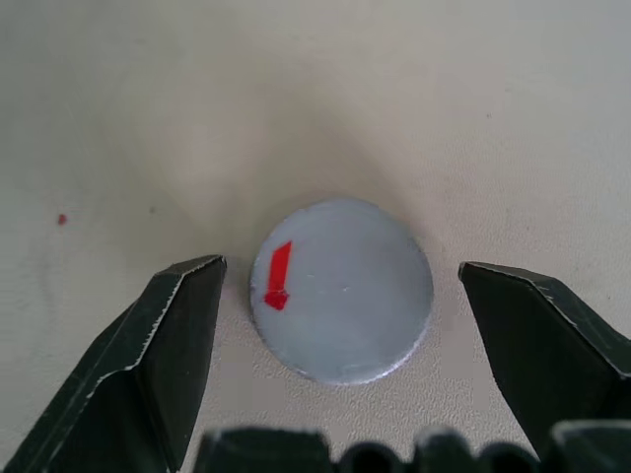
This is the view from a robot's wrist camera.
Prompt: Quick sanity check: the grey lid at (341, 288) more than 0.05 meters out from the camera?
[A] No
[B] Yes
Response: B

Prompt: Could you estimate how far point (455, 177) is from the camera?
[A] 0.036 meters
[B] 0.124 meters
[C] 0.067 meters
Response: B

Prompt: Give me the range from the camera to point (525, 251).
[A] 0.119 meters
[B] 0.225 meters
[C] 0.063 meters
[D] 0.033 meters
Response: A

Prompt: Distance of point (423, 341) from the lens?
[A] 0.179 meters
[B] 0.106 meters
[C] 0.304 meters
Response: B

Prompt: I need to know: is point (447, 184) over 0.2 meters from the camera?
[A] Yes
[B] No
Response: B

